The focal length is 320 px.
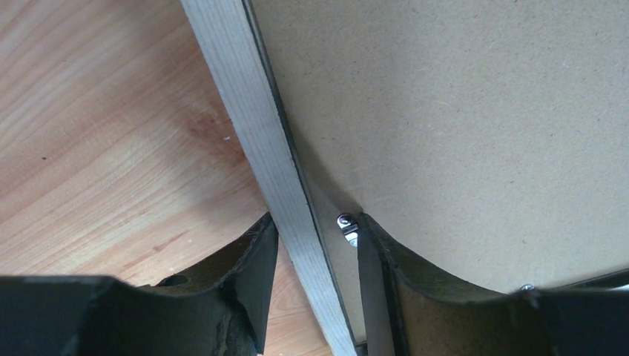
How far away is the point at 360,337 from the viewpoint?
21.7cm

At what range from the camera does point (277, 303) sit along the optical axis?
0.195 meters

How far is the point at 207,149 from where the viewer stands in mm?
128

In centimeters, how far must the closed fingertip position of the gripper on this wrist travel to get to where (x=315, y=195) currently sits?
1.2

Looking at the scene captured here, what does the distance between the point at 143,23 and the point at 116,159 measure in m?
0.053

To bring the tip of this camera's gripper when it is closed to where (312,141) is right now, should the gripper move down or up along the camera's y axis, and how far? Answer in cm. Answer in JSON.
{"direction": "up", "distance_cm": 3.3}

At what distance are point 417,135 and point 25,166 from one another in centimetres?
15.2

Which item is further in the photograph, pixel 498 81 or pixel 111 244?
pixel 111 244

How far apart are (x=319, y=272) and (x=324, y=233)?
0.061 ft

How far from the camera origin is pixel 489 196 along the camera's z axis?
0.157 metres

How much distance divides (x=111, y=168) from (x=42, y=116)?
0.027 meters

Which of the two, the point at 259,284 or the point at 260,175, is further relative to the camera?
the point at 260,175

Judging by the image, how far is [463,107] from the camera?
126 millimetres

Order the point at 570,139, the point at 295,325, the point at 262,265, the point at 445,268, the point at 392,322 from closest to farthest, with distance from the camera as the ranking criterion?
the point at 392,322 < the point at 262,265 < the point at 570,139 < the point at 445,268 < the point at 295,325

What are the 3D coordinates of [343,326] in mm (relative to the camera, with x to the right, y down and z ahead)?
(13, 86, 189)

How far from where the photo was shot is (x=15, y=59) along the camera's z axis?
9.9cm

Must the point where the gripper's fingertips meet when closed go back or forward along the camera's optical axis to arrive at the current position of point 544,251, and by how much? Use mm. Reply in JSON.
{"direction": "forward", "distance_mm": 40}

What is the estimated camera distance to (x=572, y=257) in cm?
19.7

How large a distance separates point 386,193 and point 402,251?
54 mm

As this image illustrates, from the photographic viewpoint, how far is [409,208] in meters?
0.156

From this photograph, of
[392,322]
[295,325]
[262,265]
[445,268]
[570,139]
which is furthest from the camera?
[295,325]

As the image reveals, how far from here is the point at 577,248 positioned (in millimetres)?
192

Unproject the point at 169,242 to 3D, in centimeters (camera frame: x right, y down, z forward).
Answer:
(-7.2, 3.0, 15.3)

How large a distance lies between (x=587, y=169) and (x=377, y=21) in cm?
13.1

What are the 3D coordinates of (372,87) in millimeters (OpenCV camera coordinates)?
(19, -34, 117)

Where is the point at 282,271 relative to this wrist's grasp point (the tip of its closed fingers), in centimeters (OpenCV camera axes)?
(-1.9, 3.3, 2.9)
